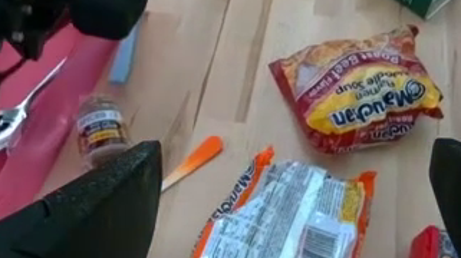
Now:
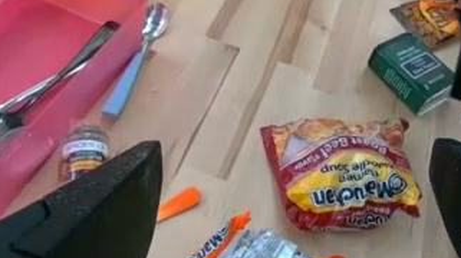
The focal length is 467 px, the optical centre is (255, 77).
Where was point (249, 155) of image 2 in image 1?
[262, 93]
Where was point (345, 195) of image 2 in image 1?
[365, 111]
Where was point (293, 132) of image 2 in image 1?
[302, 61]
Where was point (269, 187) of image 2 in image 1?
[287, 119]
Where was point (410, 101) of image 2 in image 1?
[415, 5]
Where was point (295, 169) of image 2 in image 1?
[310, 97]
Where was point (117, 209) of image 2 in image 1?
on the gripper
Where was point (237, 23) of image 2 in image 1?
out of view
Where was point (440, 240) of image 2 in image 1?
out of view
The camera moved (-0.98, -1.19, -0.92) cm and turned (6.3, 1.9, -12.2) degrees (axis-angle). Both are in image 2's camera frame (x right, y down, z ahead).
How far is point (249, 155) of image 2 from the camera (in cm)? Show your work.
Same point in image 1: (262, 93)
Lens distortion: small
Without the rotation = (262, 93) rotated by (-6.3, -1.9, 12.2) degrees = (238, 144)
Disparity in x = 238 − 249 = -11 px
Pixels from centre = 238 − 255 = -17 px
Depth = (focal length × move right − pixels from centre × move ahead) ÷ disparity = (467 × (-0.98) − (-17) × (-0.92)) ÷ (-11) = (-457.66 − 15.64) ÷ (-11) = -473.3 ÷ (-11) = 43.0 cm
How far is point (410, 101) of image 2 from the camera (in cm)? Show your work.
Same point in image 1: (415, 5)
Lens distortion: small
Without the rotation = (415, 5) rotated by (-6.3, -1.9, 12.2) degrees = (403, 90)
Disparity in y = 90 − 101 = -11 px
Pixels from centre = 90 − 77 = 13 px
Depth = (focal length × move down − pixels from centre × move ahead) ÷ disparity = (467 × (-1.19) − 13 × (-0.92)) ÷ (-11) = (-555.73 − (-11.96)) ÷ (-11) = -543.77 ÷ (-11) = 49.4 cm
